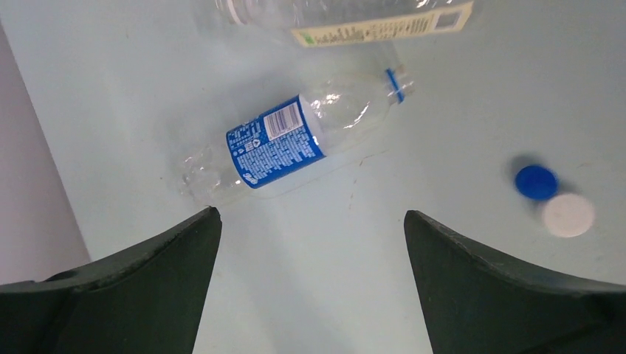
> If the white cap seen at x=568, y=213 were nudged slightly to the left from the camera's view, would the white cap seen at x=568, y=213 and the bottle seen at x=327, y=119 end up closer together or further apart?
Closer together.
> When adding a border on one side to centre the white cap seen at x=568, y=213, which side is left without a border, right or left?
Left.
> If the wrist camera were aimed at the bottle seen at x=327, y=119, which way should it pan to aim at the blue cap seen at x=535, y=178, left or right?
Right.
> If this image were split down the middle into two tiles, which tile would hold the blue cap seen at x=535, y=178, left or right?
Right.
